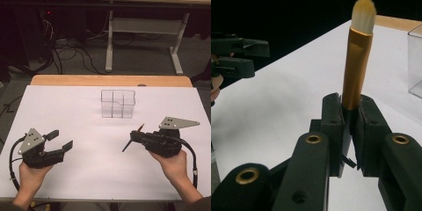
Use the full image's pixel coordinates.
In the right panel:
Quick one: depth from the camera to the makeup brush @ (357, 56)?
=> 0.077 m
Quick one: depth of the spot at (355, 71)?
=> 0.081 m
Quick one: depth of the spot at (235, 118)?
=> 0.402 m
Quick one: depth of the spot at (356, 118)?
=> 0.093 m
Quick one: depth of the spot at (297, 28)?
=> 1.138 m
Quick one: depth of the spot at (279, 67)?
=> 0.517 m
